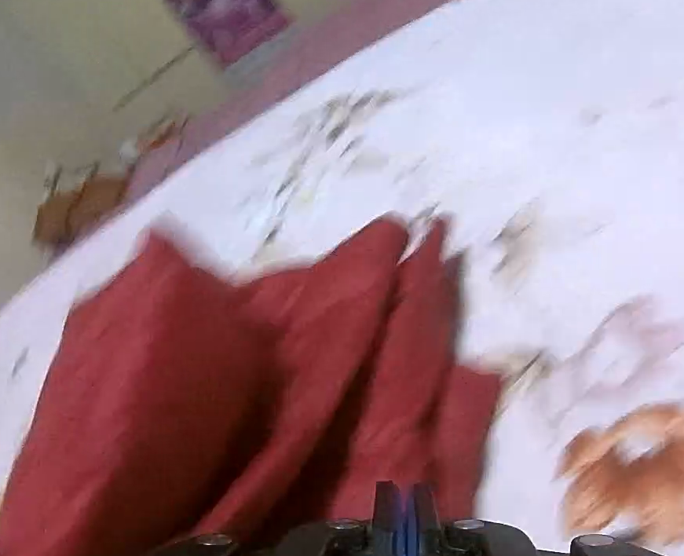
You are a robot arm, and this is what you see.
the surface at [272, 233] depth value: 16.9 in.
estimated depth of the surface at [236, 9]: 84.7 in.
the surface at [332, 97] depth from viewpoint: 22.0 in.
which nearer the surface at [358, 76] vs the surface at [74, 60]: The surface at [358, 76].
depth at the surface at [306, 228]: 16.0 in.
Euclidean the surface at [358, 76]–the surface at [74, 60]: 84.1 in.
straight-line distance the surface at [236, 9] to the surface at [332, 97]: 73.8 in.
